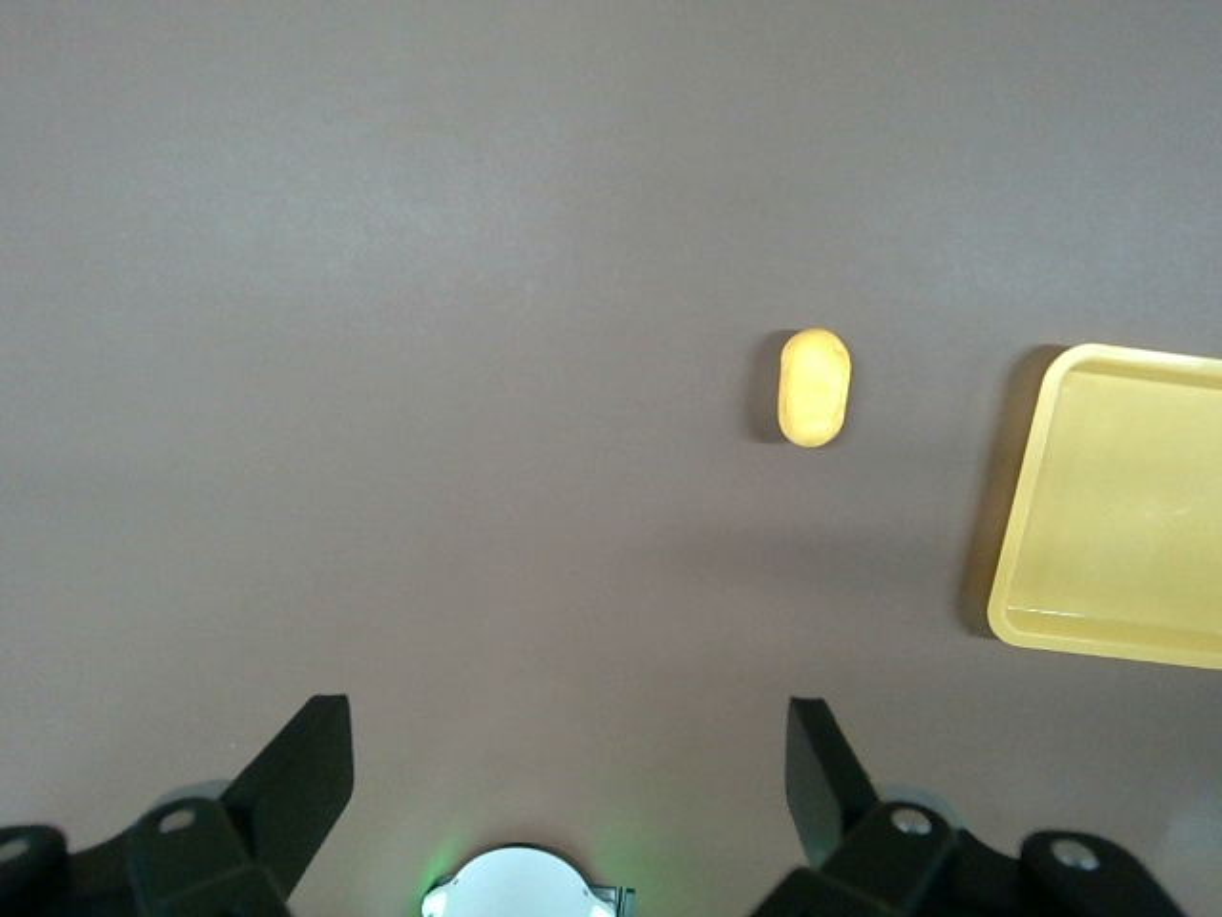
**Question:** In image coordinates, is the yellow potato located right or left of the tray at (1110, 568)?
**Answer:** Left

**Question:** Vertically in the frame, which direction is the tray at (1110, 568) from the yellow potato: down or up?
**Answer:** Down

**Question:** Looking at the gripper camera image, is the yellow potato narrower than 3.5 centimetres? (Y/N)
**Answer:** N

